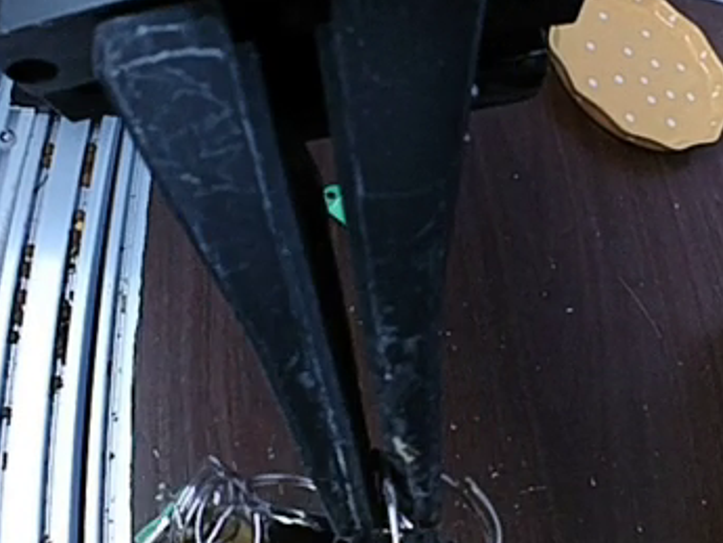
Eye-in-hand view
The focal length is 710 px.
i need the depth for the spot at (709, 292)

51.9cm.

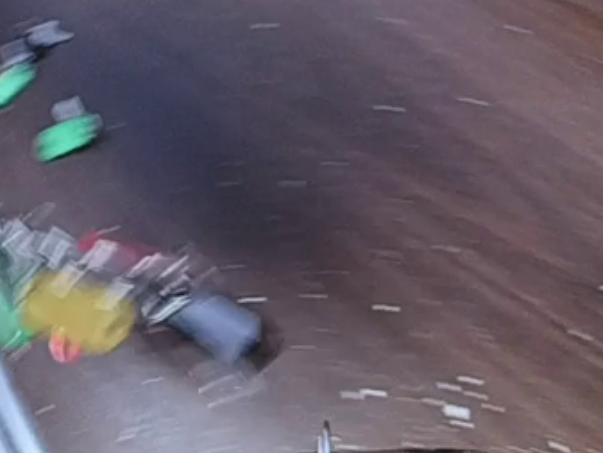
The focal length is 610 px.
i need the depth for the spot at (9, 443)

33.5cm.

